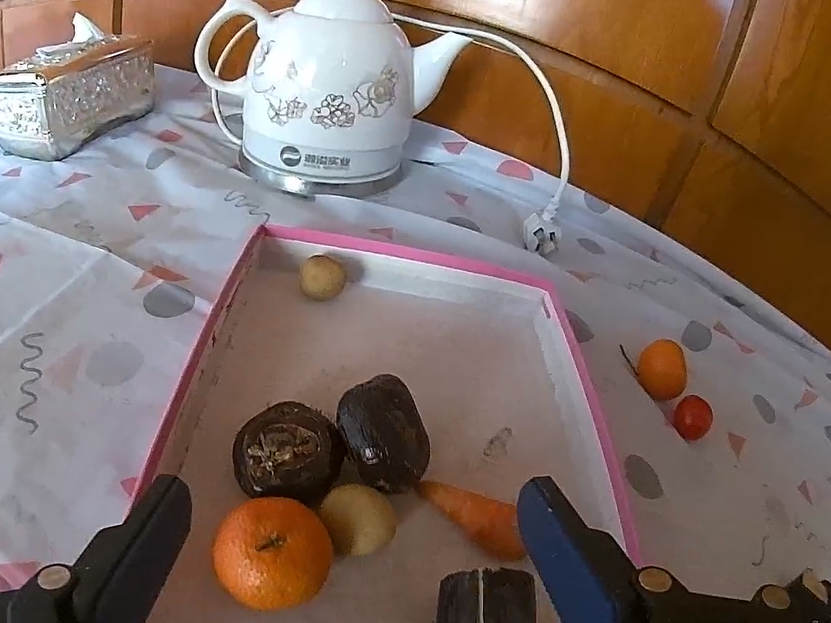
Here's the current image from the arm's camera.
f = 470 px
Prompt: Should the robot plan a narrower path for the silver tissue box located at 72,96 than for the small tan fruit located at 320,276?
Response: no

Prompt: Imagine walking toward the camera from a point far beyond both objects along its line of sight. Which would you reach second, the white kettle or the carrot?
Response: the carrot

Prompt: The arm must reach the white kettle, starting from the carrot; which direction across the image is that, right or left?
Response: left

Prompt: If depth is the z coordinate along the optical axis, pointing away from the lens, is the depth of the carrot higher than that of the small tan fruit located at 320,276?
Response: no

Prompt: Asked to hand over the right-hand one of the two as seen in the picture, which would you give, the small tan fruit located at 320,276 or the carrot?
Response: the carrot

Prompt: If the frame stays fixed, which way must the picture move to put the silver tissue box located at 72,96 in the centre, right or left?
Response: right

